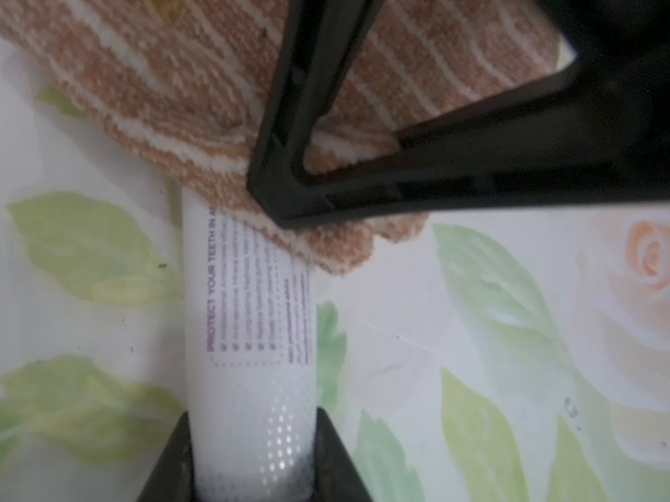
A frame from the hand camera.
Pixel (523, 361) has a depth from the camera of 13.7 cm.
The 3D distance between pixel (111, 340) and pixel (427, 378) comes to 9.2 cm.
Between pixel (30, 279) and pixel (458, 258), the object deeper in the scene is pixel (458, 258).
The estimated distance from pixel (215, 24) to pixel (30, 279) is 8.1 cm.
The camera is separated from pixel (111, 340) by 9.0 cm.
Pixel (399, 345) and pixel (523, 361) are 4.3 cm apart.
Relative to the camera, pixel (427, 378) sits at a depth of 12.3 cm.
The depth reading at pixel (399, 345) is 12.2 cm.
